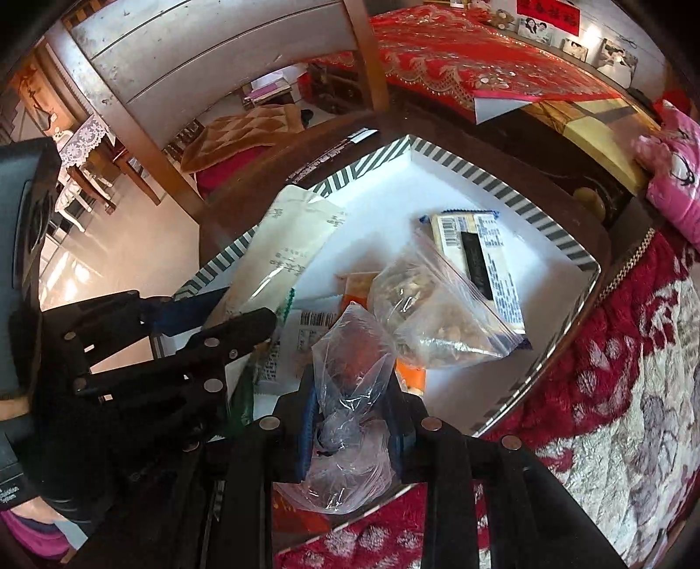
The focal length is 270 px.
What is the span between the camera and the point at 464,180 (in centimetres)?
21.8

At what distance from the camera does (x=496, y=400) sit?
5.82 inches

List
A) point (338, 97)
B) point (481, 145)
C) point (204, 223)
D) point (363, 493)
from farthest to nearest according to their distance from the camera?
point (338, 97)
point (204, 223)
point (481, 145)
point (363, 493)

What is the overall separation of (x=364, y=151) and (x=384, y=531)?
385 millimetres

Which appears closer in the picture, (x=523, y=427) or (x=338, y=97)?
(x=523, y=427)

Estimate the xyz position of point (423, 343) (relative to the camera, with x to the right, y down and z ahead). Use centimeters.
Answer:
(3.9, 2.1, 12.9)

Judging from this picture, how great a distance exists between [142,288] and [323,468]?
1.26 m

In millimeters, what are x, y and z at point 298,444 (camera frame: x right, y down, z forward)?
(-14, 43, 72)

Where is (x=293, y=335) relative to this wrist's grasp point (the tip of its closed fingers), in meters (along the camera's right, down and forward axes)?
(-0.038, -0.013, 0.055)

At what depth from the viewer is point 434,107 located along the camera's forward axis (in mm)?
503

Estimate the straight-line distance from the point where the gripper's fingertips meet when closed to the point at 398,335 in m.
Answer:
0.03

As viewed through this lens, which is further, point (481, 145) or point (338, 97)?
point (338, 97)

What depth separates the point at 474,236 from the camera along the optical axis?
0.19m

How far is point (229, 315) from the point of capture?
0.462ft

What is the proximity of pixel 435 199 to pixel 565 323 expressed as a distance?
162mm

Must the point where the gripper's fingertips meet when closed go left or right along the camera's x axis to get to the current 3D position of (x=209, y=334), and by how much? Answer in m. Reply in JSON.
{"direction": "left", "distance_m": 0.063}

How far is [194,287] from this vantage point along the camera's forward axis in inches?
8.59

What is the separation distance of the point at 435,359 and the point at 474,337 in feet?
0.08

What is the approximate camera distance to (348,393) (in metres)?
0.11

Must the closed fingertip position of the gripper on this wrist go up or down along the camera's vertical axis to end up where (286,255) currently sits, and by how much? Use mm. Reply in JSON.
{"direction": "up", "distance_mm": 62}

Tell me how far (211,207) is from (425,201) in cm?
27.4

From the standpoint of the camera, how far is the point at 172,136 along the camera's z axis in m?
0.22

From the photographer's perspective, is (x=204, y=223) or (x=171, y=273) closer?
(x=204, y=223)

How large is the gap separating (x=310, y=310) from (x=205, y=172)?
70.3cm

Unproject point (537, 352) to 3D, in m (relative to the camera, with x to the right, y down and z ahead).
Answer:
(0.136, 0.036, 0.153)

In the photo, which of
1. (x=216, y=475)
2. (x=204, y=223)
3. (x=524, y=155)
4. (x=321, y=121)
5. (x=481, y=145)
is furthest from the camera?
(x=321, y=121)

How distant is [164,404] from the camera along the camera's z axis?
72 millimetres
